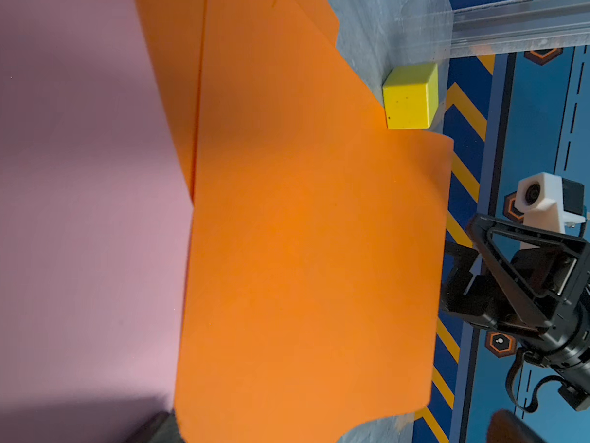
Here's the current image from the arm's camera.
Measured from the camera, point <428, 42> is 302 mm away.
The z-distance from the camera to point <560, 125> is 396 mm.
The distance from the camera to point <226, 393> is 119 mm.
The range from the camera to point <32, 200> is 69 mm.
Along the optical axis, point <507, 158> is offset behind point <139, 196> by 347 mm.
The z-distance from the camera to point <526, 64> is 413 mm.
